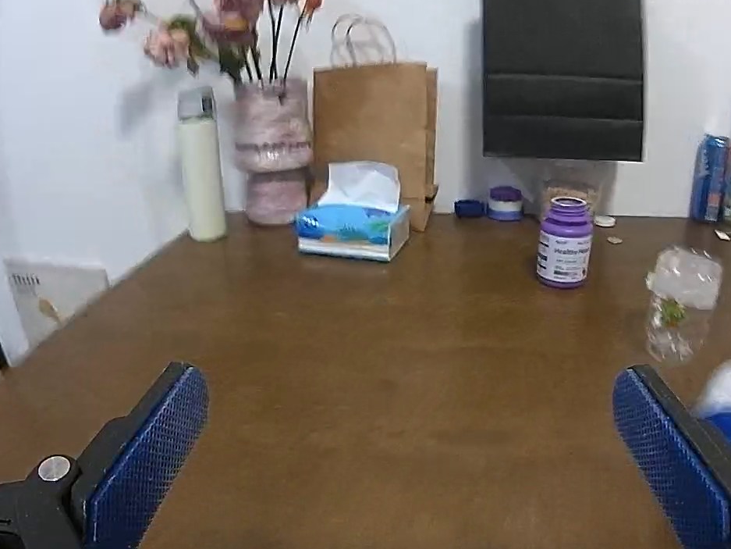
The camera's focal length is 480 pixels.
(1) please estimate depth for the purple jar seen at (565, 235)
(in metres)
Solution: roughly 0.535m
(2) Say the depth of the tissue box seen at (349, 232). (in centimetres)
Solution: roughly 63.1cm
